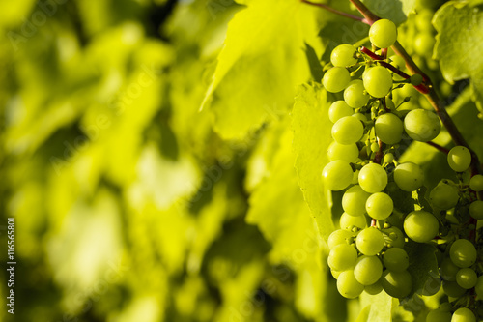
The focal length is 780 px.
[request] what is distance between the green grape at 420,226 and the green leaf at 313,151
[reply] ~0.059 meters
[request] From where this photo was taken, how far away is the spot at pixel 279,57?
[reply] Roughly 0.414 meters from the viewpoint.
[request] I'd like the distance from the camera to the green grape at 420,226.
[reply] That's 0.304 meters.
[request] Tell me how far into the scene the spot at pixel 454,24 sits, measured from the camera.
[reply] 0.345 meters.
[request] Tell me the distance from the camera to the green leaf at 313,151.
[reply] 0.338 meters, roughly.
